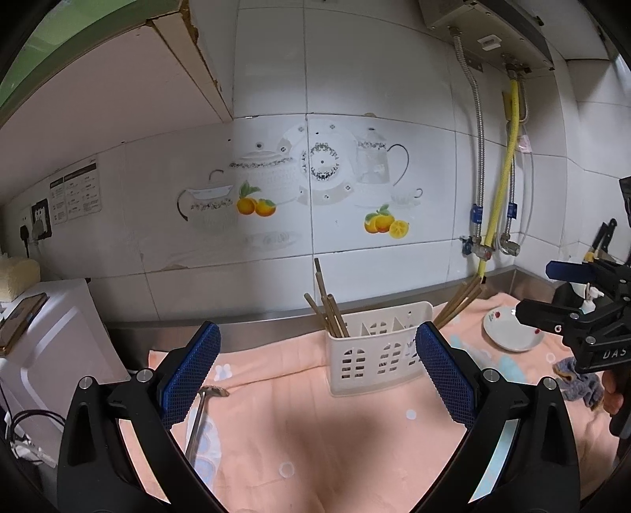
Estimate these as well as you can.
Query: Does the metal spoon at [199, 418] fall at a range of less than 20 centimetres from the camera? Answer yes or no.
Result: No
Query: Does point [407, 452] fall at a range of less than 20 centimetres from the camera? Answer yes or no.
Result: No
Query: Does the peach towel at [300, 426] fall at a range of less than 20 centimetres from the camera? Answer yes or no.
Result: No
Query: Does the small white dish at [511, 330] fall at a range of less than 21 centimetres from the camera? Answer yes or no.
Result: No
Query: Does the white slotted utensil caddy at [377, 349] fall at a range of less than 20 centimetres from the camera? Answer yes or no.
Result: No
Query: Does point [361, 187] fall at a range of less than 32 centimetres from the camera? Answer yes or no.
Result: No
